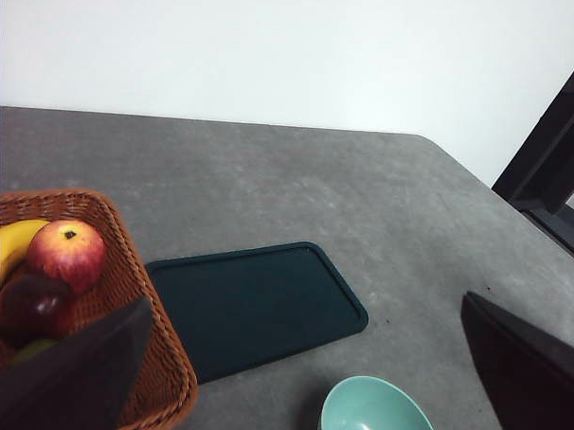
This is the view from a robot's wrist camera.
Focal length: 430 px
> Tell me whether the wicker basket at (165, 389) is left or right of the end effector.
left
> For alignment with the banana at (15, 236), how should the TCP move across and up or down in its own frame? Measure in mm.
left by 285 mm; down by 106 mm
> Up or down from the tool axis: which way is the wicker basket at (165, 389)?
down
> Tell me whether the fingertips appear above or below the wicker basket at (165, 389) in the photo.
above
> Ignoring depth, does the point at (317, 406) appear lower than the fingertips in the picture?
yes
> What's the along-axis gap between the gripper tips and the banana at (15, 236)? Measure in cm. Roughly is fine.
28 cm
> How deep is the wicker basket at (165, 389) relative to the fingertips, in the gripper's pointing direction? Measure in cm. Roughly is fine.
18 cm
